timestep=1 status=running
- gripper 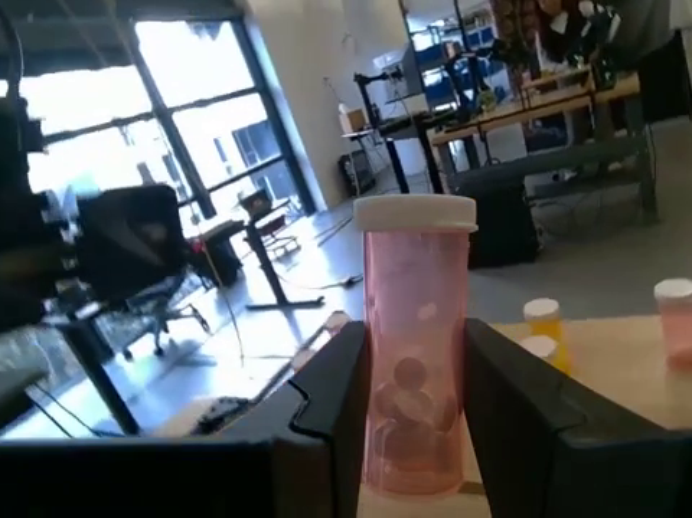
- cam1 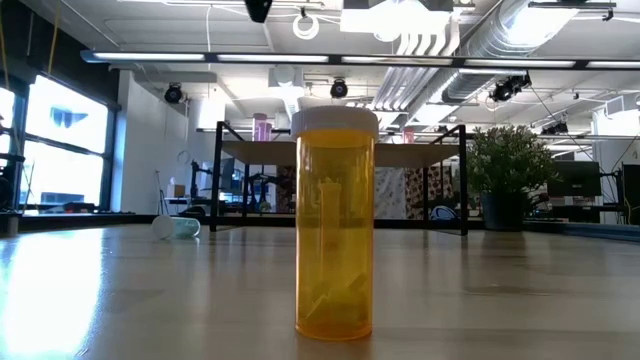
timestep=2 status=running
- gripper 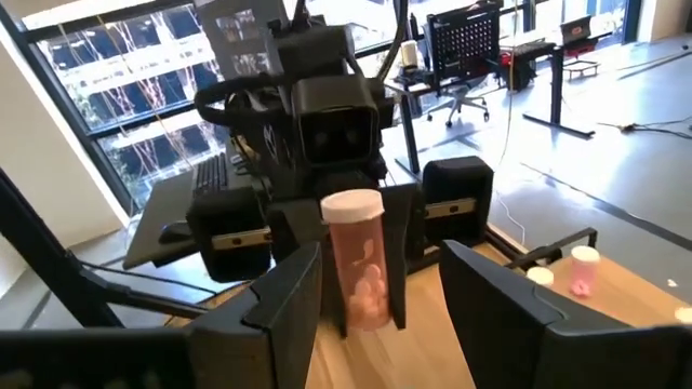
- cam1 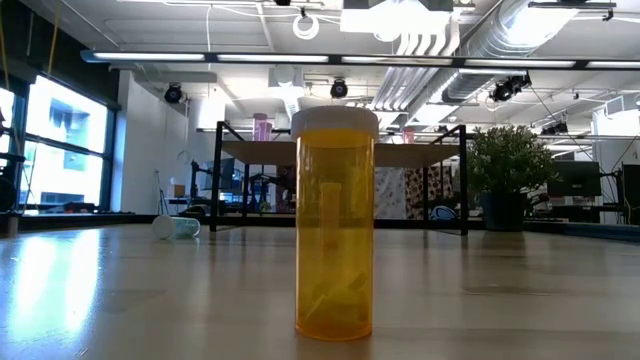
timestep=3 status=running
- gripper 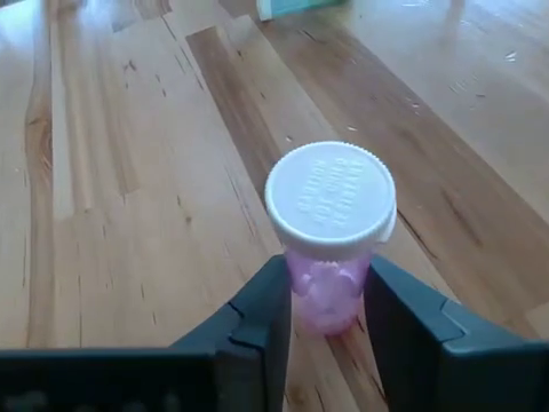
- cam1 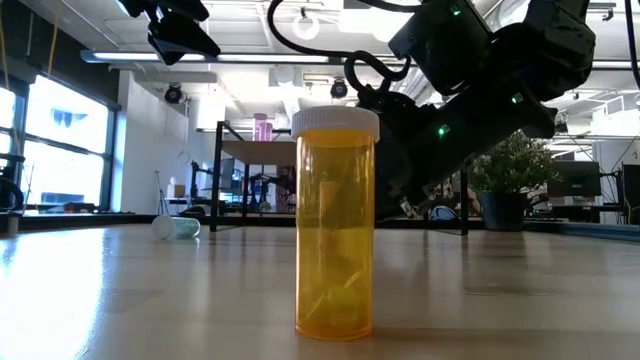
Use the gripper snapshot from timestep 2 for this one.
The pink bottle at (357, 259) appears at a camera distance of 15 cm.
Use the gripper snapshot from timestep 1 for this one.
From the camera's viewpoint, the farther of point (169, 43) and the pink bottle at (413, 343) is point (169, 43).
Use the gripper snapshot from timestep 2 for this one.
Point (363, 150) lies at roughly 22 cm from the camera.
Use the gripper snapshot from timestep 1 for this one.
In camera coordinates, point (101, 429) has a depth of 268 cm.
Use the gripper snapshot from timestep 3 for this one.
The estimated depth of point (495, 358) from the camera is 5 cm.
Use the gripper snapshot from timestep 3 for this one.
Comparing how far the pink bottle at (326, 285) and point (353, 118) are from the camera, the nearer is the pink bottle at (326, 285).
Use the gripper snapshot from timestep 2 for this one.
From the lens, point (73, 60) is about 279 cm away.
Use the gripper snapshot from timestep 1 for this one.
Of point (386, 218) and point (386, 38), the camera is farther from point (386, 38).
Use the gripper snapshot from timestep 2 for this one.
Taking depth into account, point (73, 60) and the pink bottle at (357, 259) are 364 cm apart.
